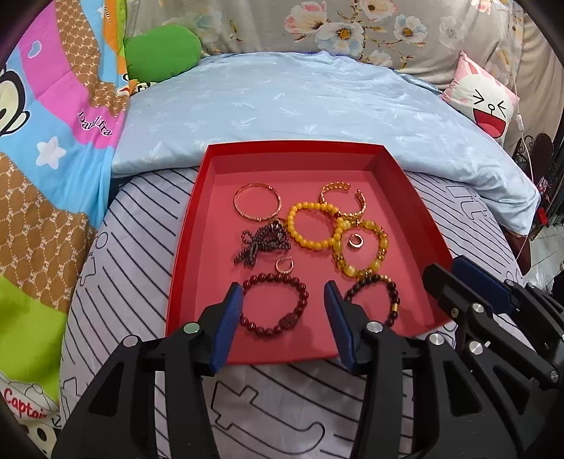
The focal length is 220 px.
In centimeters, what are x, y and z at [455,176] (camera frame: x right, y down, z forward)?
(32.3, -9.9, 30.1)

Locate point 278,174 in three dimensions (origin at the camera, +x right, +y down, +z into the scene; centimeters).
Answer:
(-0.6, -7.5, 28.6)

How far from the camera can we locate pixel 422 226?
7.85 inches

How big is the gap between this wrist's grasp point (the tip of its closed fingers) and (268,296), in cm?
6.3

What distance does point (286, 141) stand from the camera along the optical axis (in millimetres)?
256

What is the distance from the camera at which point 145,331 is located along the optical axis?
0.157 metres

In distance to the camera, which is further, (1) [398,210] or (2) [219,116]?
(2) [219,116]

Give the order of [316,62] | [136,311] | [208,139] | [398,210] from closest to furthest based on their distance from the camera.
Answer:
1. [136,311]
2. [398,210]
3. [208,139]
4. [316,62]

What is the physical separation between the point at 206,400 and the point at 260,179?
10.05 inches

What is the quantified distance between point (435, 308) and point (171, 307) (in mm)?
239

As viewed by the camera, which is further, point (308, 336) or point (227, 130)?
point (227, 130)

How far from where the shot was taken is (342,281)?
19.8cm

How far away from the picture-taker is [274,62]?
2.086ft

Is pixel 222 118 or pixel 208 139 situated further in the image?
pixel 222 118

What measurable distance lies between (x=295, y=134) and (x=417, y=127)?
29.6 cm

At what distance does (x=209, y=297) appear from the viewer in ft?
0.602

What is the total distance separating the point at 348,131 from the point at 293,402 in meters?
0.359

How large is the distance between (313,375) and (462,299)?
12.4cm

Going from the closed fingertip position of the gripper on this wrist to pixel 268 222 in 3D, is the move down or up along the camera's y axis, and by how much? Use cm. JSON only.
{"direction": "up", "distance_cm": 4.3}

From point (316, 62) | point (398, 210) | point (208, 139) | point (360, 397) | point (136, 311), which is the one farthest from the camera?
point (316, 62)

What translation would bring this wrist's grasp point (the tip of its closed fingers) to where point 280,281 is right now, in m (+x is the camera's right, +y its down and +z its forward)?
(-0.002, 0.012, 0.065)

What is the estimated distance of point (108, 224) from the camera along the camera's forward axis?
22.8cm

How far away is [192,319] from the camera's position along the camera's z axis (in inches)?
6.54

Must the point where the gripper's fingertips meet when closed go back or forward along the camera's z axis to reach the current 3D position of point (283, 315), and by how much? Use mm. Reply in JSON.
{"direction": "forward", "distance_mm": 47}

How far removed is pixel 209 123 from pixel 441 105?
856mm

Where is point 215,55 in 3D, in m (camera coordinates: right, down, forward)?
(-0.289, -0.754, 0.685)

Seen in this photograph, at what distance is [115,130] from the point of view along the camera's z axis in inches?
11.46
